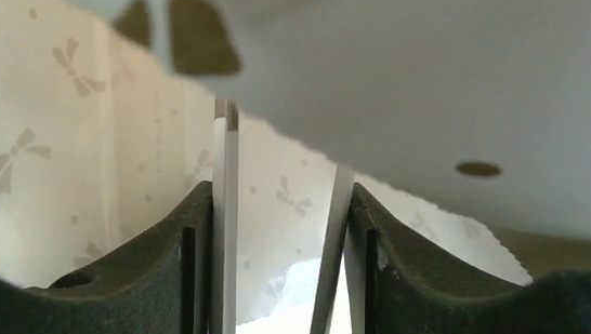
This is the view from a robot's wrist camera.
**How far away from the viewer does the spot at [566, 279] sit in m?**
About 0.035 m

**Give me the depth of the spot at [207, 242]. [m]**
About 0.111 m

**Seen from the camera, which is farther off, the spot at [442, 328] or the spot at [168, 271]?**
The spot at [168, 271]

